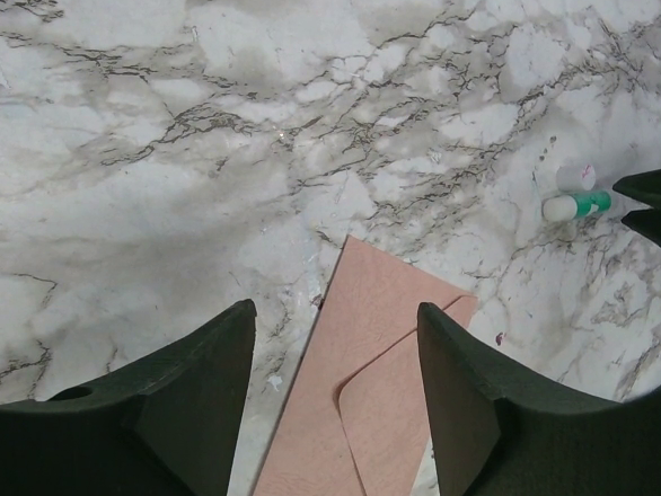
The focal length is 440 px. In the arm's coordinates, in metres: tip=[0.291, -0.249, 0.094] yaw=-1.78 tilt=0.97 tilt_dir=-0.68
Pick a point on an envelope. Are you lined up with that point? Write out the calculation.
Envelope: pixel (345, 453)
Spot straight below the gripper: (252, 289)
Error right in the picture ≈ 0.056 m
Error up in the picture ≈ -0.099 m
Picture right, in the arm's axes = (cos(yaw), sin(yaw)) = (cos(-1.78), sin(-1.78)) = (-0.208, -0.978)
Picture up, in the arm's axes = (-sin(yaw), cos(yaw)) = (0.978, -0.208)
Move = error right * picture right + error up * picture up = 0.056 * (-0.208, -0.978) + (-0.099) * (0.978, -0.208) = (-0.108, -0.034) m
New position = tip + move = (0.291, -0.249) + (-0.108, -0.034) = (0.183, -0.283) m
Distance to move = sqrt((-0.108)^2 + (-0.034)^2) = 0.113 m
Lined up (within 0.02 m)? 0.113 >= 0.02, so no
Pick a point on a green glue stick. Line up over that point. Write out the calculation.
Green glue stick: pixel (575, 205)
Spot straight below the gripper: (252, 289)
Error right in the picture ≈ 0.240 m
Error up in the picture ≈ 0.048 m
Picture right, in the arm's axes = (cos(yaw), sin(yaw)) = (cos(-1.78), sin(-1.78)) = (-0.208, -0.978)
Picture up, in the arm's axes = (-sin(yaw), cos(yaw)) = (0.978, -0.208)
Move = error right * picture right + error up * picture up = 0.240 * (-0.208, -0.978) + 0.048 * (0.978, -0.208) = (-0.003, -0.245) m
New position = tip + move = (0.291, -0.249) + (-0.003, -0.245) = (0.288, -0.494) m
Distance to move = sqrt((-0.003)^2 + (-0.245)^2) = 0.245 m
Lined up already (within 0.02 m)? 0.245 >= 0.02, so no
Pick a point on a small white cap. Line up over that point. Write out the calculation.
Small white cap: pixel (573, 178)
Spot straight below the gripper: (252, 289)
Error right in the picture ≈ 0.244 m
Error up in the picture ≈ 0.069 m
Picture right, in the arm's axes = (cos(yaw), sin(yaw)) = (cos(-1.78), sin(-1.78)) = (-0.208, -0.978)
Picture up, in the arm's axes = (-sin(yaw), cos(yaw)) = (0.978, -0.208)
Move = error right * picture right + error up * picture up = 0.244 * (-0.208, -0.978) + 0.069 * (0.978, -0.208) = (0.017, -0.253) m
New position = tip + move = (0.291, -0.249) + (0.017, -0.253) = (0.308, -0.502) m
Distance to move = sqrt(0.017^2 + (-0.253)^2) = 0.254 m
Lined up already (within 0.02 m)? 0.254 >= 0.02, so no
